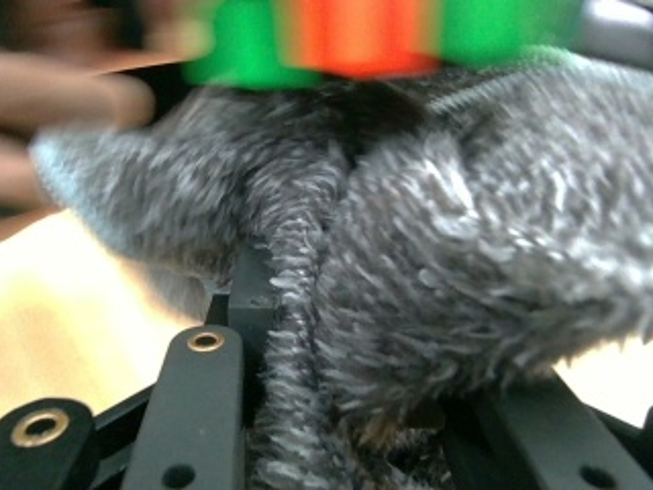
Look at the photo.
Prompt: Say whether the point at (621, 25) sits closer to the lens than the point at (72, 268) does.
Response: No

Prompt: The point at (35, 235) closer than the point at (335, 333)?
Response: No

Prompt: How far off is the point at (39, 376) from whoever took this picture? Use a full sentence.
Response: The point at (39, 376) has a depth from the camera of 22.0 cm.

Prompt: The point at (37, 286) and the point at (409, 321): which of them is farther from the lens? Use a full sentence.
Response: Of the pair the point at (37, 286) and the point at (409, 321), the one farther out is the point at (37, 286).

